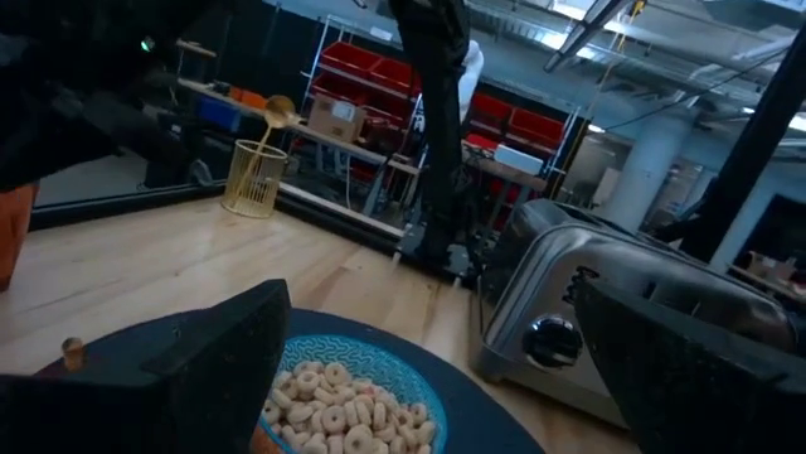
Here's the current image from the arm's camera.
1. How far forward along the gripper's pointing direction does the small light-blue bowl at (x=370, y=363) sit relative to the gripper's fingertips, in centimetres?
15.2
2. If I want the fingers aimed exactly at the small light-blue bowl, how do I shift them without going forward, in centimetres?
left 3.6, then down 13.9
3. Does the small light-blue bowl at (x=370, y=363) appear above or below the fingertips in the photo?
below
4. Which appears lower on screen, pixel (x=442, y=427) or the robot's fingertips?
pixel (x=442, y=427)
